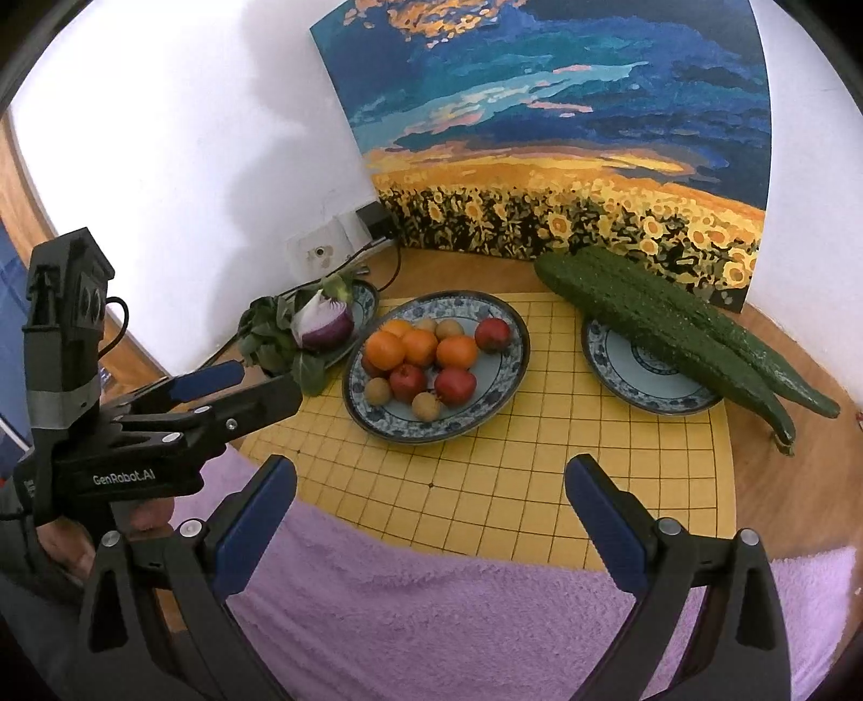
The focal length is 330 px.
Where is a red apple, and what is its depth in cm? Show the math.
Position in the image: (453, 385)
Endpoints: (436, 378), (472, 396)
Apparent size = sqrt((472 - 436)^2 + (396 - 378)^2) = 40 px
Physical size: about 3.1 cm
Depth = focal length * physical size / apparent size = 330 * 3.1 / 40 = 25.6 cm
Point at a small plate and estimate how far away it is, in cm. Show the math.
Position in the image: (499, 373)
Endpoints: (348, 411), (524, 324)
Apparent size = sqrt((524 - 348)^2 + (411 - 324)^2) = 196 px
Physical size: about 17.3 cm
Depth = focal length * physical size / apparent size = 330 * 17.3 / 196 = 29.1 cm
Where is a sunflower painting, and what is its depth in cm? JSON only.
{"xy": [511, 127], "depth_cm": 26.2}
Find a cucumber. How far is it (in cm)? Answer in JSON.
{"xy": [663, 332], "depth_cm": 19.8}
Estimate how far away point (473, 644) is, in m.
0.142
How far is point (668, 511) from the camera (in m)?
0.160
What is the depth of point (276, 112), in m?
0.323
